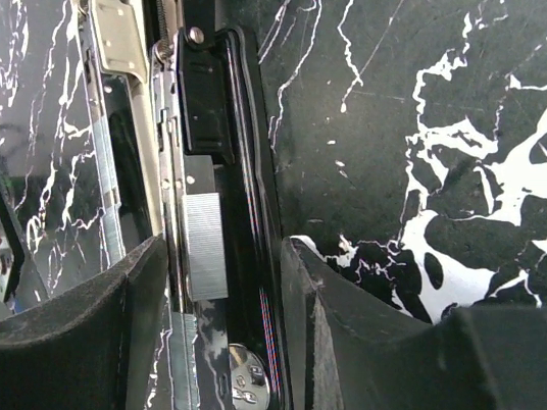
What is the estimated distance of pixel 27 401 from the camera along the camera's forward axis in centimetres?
5.4

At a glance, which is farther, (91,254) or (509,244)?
(91,254)

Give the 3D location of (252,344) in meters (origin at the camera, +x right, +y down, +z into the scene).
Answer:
(-0.008, 0.051, 0.164)

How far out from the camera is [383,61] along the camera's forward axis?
0.132 meters

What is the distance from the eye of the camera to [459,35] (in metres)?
0.117

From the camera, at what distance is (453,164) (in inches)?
4.76

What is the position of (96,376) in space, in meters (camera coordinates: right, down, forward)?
(-0.030, 0.029, 0.074)

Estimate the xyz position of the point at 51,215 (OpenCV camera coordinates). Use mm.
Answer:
(-163, 8, 314)

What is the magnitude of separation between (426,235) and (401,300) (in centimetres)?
2.1

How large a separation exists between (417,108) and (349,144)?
24 millimetres

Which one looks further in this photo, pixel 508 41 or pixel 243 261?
pixel 243 261

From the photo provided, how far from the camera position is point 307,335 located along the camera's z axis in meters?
0.089

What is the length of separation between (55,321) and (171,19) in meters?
0.121

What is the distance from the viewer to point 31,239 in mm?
346

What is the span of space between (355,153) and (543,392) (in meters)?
0.113

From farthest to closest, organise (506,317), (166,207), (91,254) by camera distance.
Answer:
(91,254), (166,207), (506,317)

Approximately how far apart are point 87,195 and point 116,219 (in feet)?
0.337

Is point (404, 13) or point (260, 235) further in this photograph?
point (260, 235)

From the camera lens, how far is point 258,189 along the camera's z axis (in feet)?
0.528

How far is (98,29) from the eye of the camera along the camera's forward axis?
0.614 feet

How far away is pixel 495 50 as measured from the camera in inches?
4.40

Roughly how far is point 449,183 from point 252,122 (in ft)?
0.236

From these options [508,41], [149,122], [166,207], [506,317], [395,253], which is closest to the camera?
[506,317]
